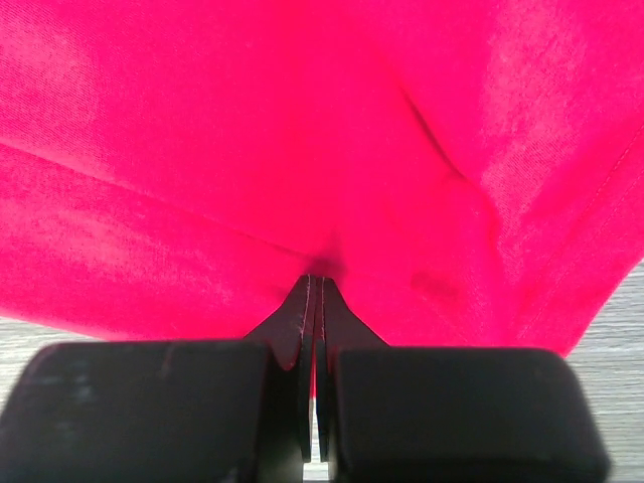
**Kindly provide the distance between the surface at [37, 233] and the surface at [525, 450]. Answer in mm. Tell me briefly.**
Close to 165 mm.

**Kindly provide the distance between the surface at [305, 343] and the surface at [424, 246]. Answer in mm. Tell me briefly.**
Close to 71 mm.

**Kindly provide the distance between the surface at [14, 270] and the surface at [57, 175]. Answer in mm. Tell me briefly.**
Close to 42 mm.

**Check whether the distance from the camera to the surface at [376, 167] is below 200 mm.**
yes

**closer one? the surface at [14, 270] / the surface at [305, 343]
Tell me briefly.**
It's the surface at [305, 343].

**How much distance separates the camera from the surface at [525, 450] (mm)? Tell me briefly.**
About 30 mm from the camera.

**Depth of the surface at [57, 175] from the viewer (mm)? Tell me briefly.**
The camera is 136 mm from the surface at [57, 175].

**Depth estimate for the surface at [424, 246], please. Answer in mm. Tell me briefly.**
Around 140 mm.

